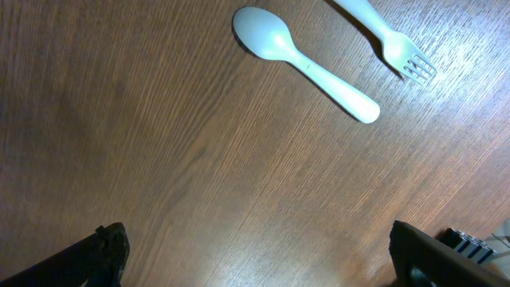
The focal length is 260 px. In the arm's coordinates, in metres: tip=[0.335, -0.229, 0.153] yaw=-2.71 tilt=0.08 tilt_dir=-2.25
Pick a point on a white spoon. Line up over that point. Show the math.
White spoon: at (263, 32)
Where the gripper would land: (240, 113)
Offset right in the image ≈ 0.019 m
Offset up in the image ≈ 0.072 m
Image right, in the arm's axes = (cos(yaw), sin(yaw)) = (cos(-2.71), sin(-2.71)) = (-0.908, -0.418)
Image up, in the arm's axes = (-sin(yaw), cos(yaw)) = (0.418, -0.908)
Move = offset right × image right + offset up × image up = 0.019 × (-0.908, -0.418) + 0.072 × (0.418, -0.908) = (0.013, -0.073) m
Goal = tip + move = (0.335, -0.229) + (0.013, -0.073) = (0.348, -0.302) m
Distance to move = √(0.013² + (-0.073)²) = 0.074 m
Already lined up (within 0.02 m)? 0.074 ≥ 0.02, so no
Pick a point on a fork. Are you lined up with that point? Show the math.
Fork: at (404, 57)
Where the gripper would land: (240, 113)
Offset right in the image ≈ 0.145 m
Offset up in the image ≈ 0.053 m
Image right, in the arm's axes = (cos(yaw), sin(yaw)) = (cos(-2.71), sin(-2.71)) = (-0.908, -0.418)
Image up, in the arm's axes = (-sin(yaw), cos(yaw)) = (0.418, -0.908)
Move = offset right × image right + offset up × image up = 0.145 × (-0.908, -0.418) + 0.053 × (0.418, -0.908) = (-0.110, -0.109) m
Goal = tip + move = (0.335, -0.229) + (-0.110, -0.109) = (0.225, -0.338) m
Distance to move = √((-0.110)² + (-0.109)²) = 0.155 m
Lined up (within 0.02 m)? 0.155 ≥ 0.02, so no
